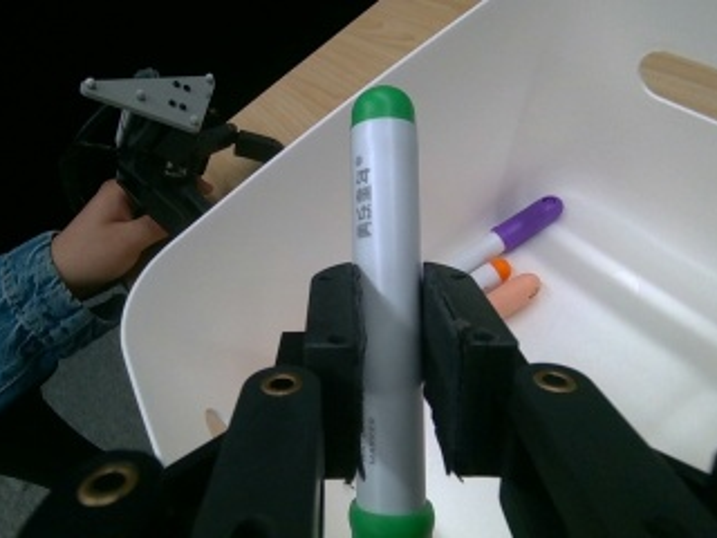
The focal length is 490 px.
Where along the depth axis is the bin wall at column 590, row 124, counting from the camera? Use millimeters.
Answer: 261 millimeters.
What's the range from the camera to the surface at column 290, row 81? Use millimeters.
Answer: Estimated at 493 millimeters.
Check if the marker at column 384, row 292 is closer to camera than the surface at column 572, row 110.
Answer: yes
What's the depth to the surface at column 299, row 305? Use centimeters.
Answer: Roughly 26.3 centimeters.
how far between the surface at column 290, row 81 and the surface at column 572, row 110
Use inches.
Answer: Approximately 12.4 inches.
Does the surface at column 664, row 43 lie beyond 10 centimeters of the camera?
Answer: yes
